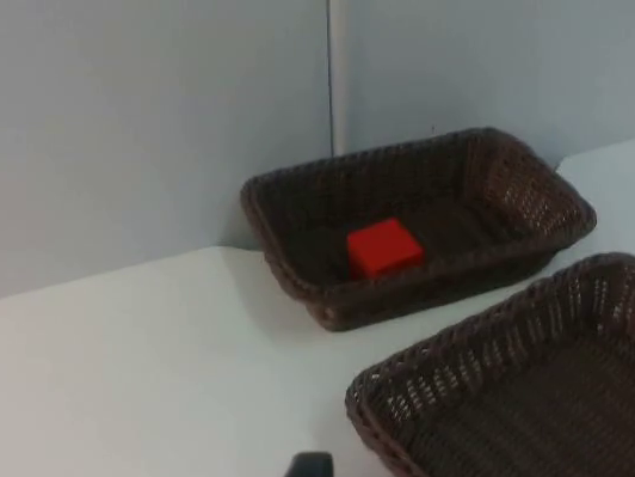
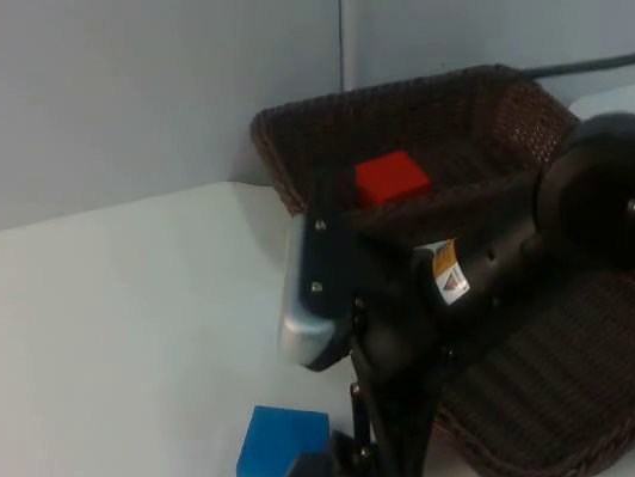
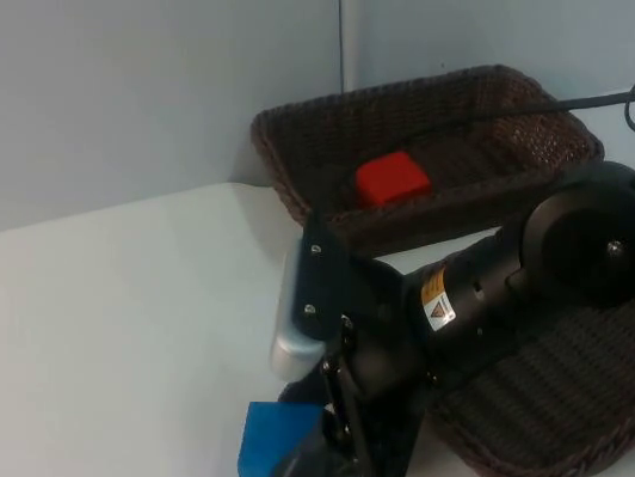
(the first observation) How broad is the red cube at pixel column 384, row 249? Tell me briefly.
Somewhere near 6.0 cm.
